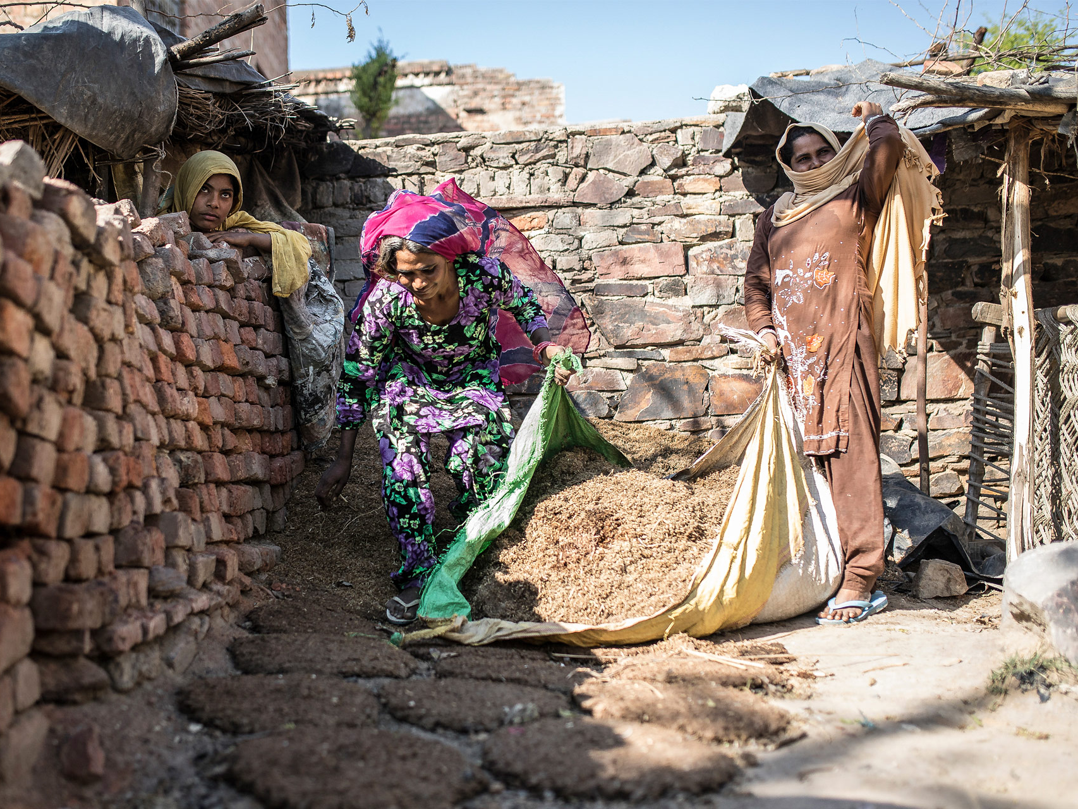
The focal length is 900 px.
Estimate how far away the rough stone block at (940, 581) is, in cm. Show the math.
Endpoints: (913, 585), (968, 585)
Actual span ≈ 23.0 cm
Span in the image = 968 − 913 = 55 px
Distance = focal length × actual span ÷ span in the image = 900 × 23.0 ÷ 55 = 376.4 cm
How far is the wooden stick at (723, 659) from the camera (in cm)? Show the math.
Endpoints: (682, 652), (764, 668)
Actual span ≈ 27.0 cm
Span in the image = √((764 − 682)² + (668 − 652)²) = 84 px
Distance = focal length × actual span ÷ span in the image = 900 × 27.0 ÷ 84 = 289.3 cm
